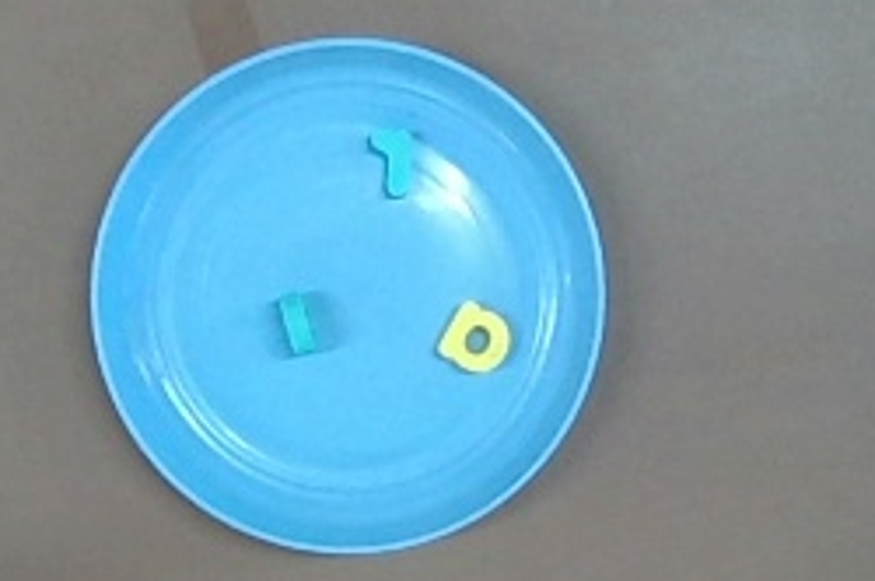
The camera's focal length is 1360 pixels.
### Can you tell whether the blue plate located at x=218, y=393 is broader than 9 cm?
Yep

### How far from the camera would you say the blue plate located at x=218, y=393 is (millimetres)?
About 545 mm from the camera.

